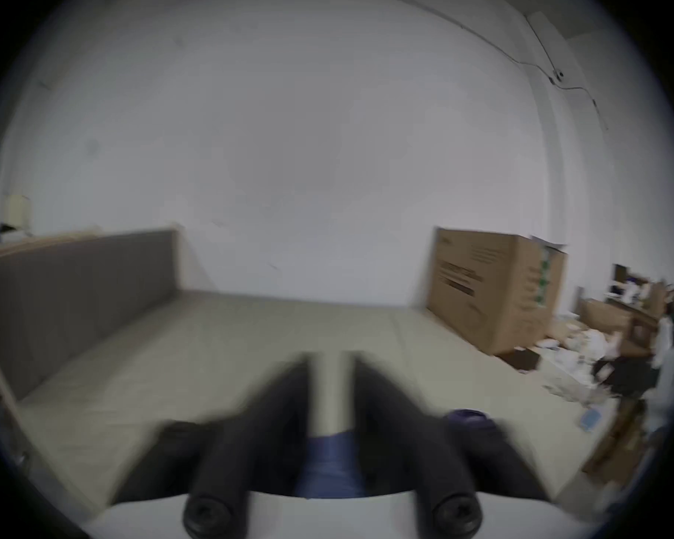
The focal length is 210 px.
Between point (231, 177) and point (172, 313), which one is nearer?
point (172, 313)

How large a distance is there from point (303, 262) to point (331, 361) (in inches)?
24.17

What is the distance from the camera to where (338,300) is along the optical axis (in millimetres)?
1198

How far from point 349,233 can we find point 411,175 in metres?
0.516

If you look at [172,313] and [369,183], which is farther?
[369,183]

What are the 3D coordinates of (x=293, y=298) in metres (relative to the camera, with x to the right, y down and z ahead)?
(-0.247, 0.166, 1.167)

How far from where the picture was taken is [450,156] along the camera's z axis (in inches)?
43.93

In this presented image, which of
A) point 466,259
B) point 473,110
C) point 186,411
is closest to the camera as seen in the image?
point 186,411

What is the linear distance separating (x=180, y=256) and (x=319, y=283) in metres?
0.818

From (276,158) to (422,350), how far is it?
116.8cm

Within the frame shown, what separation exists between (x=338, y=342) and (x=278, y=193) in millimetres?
802

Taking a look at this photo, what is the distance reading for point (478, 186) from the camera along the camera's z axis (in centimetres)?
117.7

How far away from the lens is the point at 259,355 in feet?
2.050

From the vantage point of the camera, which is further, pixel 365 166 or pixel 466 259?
pixel 365 166

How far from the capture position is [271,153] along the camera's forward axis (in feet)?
3.268

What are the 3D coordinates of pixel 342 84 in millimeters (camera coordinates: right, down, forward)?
(46, -1114, 946)

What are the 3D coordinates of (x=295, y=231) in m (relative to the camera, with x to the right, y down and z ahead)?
(-0.221, -0.204, 1.099)

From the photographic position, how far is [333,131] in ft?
3.318

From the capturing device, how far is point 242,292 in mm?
1127

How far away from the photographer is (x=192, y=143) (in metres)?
0.908

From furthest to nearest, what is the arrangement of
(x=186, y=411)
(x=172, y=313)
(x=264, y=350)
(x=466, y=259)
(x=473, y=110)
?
(x=473, y=110) → (x=466, y=259) → (x=172, y=313) → (x=264, y=350) → (x=186, y=411)

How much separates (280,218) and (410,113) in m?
1.038

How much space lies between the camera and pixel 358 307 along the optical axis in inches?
47.82
